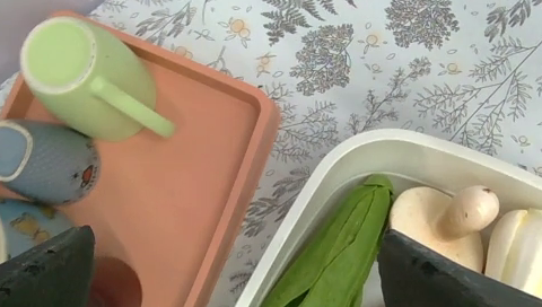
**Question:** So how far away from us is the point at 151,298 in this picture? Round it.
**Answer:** 16 in

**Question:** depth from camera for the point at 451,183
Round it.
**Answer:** 15 in

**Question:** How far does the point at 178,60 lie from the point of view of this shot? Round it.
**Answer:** 16 in

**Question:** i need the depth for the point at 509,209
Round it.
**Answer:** 14 in

